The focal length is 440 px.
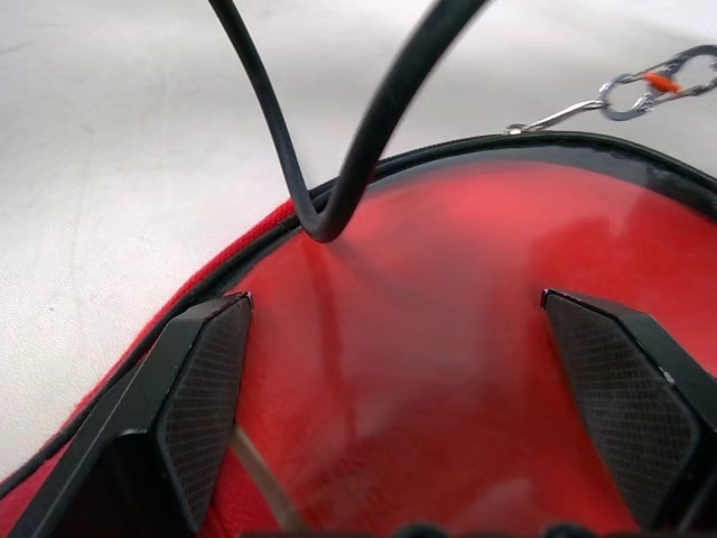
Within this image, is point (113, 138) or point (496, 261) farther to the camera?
point (113, 138)

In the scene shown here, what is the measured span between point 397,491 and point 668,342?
0.053 metres

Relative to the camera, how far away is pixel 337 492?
82 millimetres

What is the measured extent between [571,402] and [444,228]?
0.051 m

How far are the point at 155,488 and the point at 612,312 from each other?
80 millimetres

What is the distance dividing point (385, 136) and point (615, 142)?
0.110 metres

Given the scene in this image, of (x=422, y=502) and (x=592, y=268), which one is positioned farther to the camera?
(x=592, y=268)

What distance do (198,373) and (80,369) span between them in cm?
5.7

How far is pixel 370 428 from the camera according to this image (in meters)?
0.088

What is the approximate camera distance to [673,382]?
6.3cm

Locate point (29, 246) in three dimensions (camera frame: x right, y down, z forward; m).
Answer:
(-0.098, -0.007, 0.132)

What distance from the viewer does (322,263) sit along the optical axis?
0.361ft

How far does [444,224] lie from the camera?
11.7 cm

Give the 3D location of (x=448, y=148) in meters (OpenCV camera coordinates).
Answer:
(0.030, -0.037, 0.136)

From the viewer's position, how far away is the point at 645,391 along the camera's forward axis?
0.223 feet

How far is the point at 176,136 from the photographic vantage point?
0.169 metres

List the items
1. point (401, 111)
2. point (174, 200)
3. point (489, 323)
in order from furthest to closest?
point (174, 200), point (489, 323), point (401, 111)

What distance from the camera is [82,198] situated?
0.479ft

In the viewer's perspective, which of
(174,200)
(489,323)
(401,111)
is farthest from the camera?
(174,200)

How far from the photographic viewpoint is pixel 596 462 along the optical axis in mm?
83

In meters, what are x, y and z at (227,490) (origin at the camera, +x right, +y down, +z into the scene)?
(-0.023, 0.040, 0.079)

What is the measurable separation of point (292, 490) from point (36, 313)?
0.286 ft
